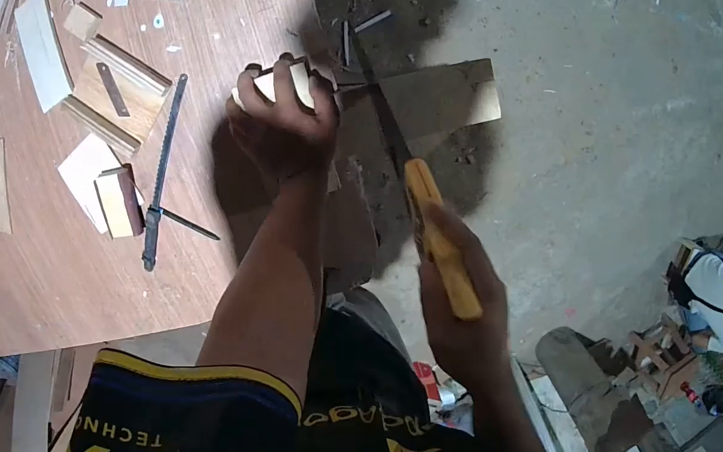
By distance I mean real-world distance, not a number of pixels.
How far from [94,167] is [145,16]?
0.779ft

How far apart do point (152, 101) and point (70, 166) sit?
188mm

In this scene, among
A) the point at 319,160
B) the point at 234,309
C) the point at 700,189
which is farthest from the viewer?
the point at 700,189

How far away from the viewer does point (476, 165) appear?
1381 millimetres

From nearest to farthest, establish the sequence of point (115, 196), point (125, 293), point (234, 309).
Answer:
point (234, 309) < point (115, 196) < point (125, 293)

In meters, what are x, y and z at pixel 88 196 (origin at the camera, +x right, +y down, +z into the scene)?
(-0.436, -0.049, 0.480)

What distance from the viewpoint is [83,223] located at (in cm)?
49.6

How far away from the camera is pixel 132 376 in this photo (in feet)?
0.580

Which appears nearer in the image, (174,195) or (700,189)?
(174,195)

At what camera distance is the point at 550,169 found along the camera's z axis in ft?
4.733

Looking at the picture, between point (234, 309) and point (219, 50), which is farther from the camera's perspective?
point (219, 50)

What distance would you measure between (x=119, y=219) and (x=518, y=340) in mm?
1906

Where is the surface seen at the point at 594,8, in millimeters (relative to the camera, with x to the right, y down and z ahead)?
(963, -897, 1124)

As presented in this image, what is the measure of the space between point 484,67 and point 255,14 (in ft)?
0.996

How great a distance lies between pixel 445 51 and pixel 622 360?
255.4 cm

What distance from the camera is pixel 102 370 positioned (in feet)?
0.564

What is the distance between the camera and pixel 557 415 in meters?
1.881

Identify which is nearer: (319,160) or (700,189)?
(319,160)

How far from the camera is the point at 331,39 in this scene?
1116mm

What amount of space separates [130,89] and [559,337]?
2.324 meters

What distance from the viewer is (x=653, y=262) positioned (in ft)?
5.884

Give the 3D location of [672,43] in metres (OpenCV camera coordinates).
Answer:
(1.574, -0.930, 1.221)

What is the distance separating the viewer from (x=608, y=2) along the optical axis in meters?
1.112
